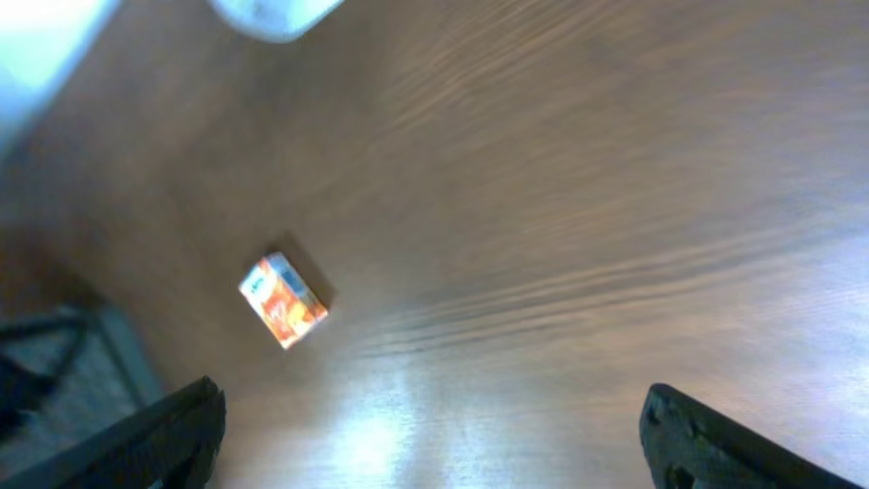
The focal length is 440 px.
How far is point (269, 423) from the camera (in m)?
0.511
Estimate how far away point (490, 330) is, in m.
0.344
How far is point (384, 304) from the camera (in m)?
0.383
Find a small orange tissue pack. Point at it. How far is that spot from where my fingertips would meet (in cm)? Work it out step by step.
Where the fingertips would meet: pixel (429, 405), depth ≈ 9.5 cm
Small orange tissue pack: pixel (285, 303), depth ≈ 40.5 cm
Forward = object depth - fingertip depth = 40.5 - 9.5 = 31.0 cm
Right of the fingertips ≈ -13.3 cm
Down from the fingertips ≈ 2.0 cm
Total distance = √(forward² + right² + down²) = √(31.0² + (-13.3)² + 2.0²) = 33.8 cm
